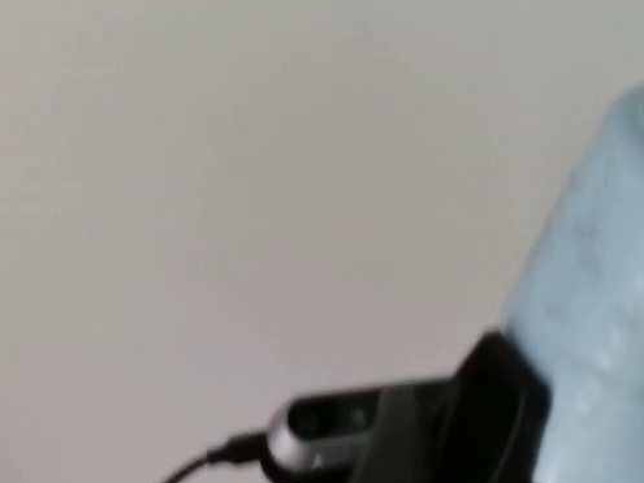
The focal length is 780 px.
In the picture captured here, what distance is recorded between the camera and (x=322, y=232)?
1.782 feet

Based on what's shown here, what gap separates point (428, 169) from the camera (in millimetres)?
534

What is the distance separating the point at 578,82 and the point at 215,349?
0.315 m

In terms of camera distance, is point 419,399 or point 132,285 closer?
point 419,399

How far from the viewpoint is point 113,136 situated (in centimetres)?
51.9

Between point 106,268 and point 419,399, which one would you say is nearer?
point 419,399

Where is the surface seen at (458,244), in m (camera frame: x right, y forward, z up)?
(0.097, 0.554, -0.002)

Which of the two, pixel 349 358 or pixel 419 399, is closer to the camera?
pixel 419 399

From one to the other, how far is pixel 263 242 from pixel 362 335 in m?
0.103

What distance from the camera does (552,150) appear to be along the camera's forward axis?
1.761ft

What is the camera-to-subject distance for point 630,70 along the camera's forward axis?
0.523m

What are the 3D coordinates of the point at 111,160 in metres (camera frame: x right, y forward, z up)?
(-0.139, 0.524, 0.053)

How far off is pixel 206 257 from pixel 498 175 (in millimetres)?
211

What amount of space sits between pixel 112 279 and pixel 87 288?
19 mm

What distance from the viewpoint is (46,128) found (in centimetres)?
51.6

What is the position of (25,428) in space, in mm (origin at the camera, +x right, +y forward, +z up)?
(-222, 602, -140)

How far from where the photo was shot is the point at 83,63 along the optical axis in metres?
0.503

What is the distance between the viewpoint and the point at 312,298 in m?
0.562

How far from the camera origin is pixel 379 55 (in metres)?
0.504

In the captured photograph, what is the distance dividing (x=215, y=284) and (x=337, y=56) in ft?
0.593

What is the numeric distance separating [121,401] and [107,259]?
115 mm
